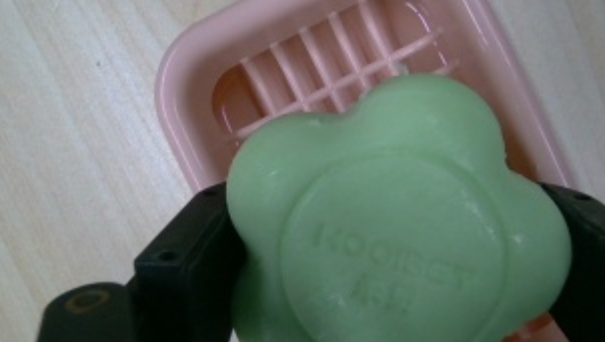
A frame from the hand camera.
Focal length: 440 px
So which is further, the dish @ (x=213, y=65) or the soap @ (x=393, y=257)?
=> The dish sits farther back.
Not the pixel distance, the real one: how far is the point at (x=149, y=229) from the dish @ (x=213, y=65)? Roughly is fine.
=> I get 0.06 m.
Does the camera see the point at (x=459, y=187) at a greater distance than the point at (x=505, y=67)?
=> No.
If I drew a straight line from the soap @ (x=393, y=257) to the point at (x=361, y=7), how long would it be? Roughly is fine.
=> It's about 0.08 m.
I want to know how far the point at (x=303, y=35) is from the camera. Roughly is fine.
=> About 0.12 m.
